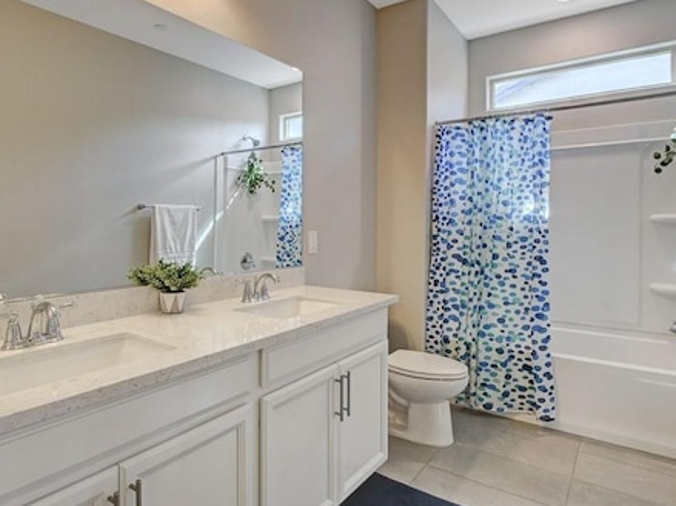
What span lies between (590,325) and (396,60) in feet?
7.42

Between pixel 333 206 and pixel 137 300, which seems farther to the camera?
pixel 333 206

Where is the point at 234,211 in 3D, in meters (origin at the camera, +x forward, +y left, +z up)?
(1.98, 0.47, 0.19)

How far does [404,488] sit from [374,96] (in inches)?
89.2

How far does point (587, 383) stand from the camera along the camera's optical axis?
272 centimetres

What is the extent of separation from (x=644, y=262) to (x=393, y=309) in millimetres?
1671

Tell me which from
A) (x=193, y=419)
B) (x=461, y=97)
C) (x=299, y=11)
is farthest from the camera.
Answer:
(x=461, y=97)

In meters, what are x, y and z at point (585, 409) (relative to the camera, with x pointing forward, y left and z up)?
(2.74, -1.39, -0.88)

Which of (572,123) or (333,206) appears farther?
(572,123)

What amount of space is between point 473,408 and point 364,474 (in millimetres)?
1235

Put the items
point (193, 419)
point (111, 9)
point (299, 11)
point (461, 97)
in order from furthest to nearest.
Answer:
point (461, 97) → point (299, 11) → point (111, 9) → point (193, 419)

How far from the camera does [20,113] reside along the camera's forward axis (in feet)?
4.01

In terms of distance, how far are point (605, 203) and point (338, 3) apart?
2.25 m

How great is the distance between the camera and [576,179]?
10.9 ft

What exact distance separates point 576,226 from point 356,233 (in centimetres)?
167

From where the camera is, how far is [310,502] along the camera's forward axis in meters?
1.67

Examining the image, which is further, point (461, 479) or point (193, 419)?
point (461, 479)

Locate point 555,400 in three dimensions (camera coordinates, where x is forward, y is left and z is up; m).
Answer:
(2.79, -1.25, -0.85)

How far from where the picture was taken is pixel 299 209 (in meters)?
2.31

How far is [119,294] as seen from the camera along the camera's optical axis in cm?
151

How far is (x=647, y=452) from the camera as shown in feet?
8.48

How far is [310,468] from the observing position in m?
1.67

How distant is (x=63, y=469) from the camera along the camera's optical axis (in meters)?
0.89
